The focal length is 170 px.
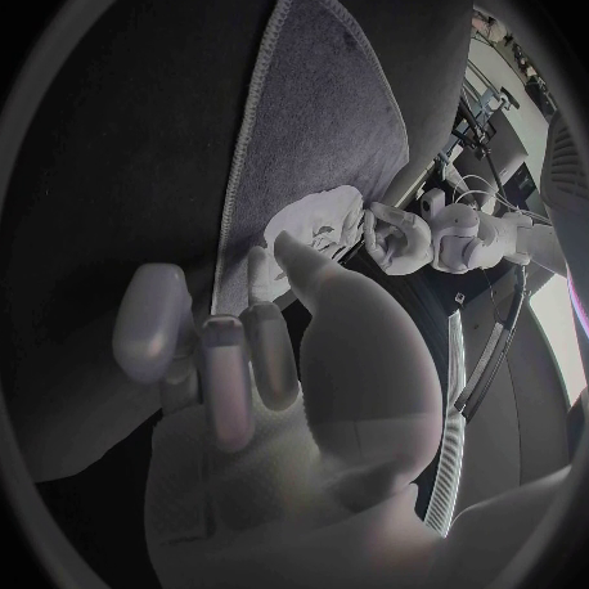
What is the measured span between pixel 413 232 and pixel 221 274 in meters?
0.289

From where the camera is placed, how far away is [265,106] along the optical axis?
6.2 centimetres

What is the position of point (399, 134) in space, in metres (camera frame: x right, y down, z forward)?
(0.130, -0.161, 0.157)

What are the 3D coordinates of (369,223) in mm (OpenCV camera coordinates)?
(138, -106, 291)

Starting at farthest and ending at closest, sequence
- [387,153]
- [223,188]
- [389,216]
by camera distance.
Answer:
[389,216], [387,153], [223,188]

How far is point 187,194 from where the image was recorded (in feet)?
0.235

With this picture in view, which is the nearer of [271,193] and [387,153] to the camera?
[271,193]

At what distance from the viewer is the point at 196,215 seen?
84 millimetres

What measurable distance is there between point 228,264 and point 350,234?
0.818 feet

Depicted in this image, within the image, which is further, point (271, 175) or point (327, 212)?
point (327, 212)

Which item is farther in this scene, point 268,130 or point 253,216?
point 253,216

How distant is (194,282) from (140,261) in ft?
0.168

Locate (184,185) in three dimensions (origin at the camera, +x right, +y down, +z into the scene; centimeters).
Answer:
(-5.3, -4.2, 6.7)

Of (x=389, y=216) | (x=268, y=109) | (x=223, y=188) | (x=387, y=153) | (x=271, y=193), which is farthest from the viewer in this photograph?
(x=389, y=216)

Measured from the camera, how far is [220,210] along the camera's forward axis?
95 millimetres

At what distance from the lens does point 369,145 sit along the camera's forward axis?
0.475 ft

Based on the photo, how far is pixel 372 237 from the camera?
0.295 m

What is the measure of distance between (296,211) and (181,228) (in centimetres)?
10.1

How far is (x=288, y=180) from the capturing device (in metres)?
0.115

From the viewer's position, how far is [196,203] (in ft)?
0.260

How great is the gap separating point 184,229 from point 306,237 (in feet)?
0.504

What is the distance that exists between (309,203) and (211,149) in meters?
0.108

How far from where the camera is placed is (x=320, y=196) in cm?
16.1
